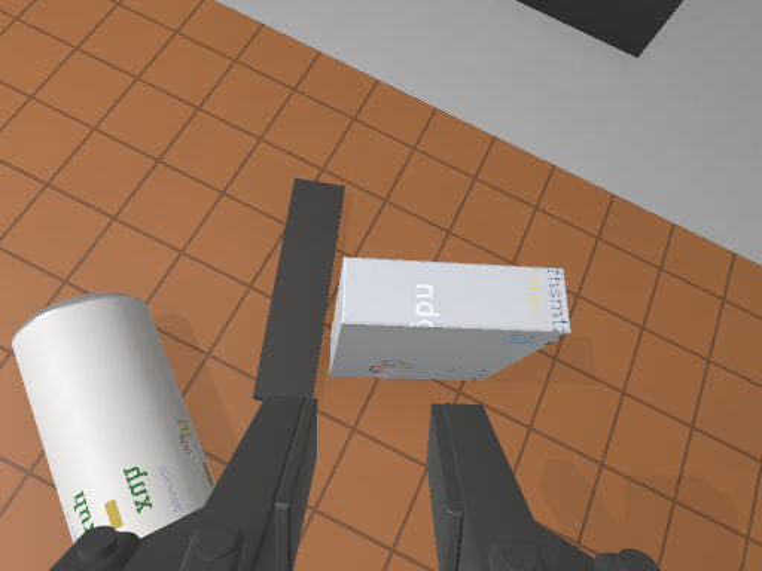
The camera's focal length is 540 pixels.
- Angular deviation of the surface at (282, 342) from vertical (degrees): 90
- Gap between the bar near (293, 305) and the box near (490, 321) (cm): 0.4
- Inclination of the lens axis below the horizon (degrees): 69
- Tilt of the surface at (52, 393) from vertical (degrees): 65
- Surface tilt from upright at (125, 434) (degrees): 73
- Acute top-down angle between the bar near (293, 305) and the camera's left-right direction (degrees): 84
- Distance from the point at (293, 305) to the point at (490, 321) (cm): 11.9
